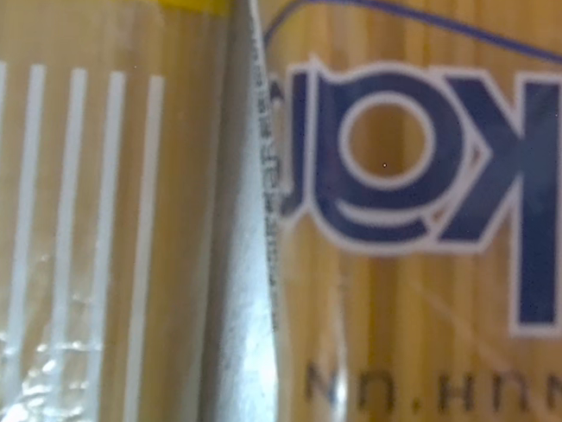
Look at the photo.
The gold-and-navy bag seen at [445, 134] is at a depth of 2.2 inches.
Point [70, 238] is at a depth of 3.9 inches.
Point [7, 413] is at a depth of 4.2 inches.
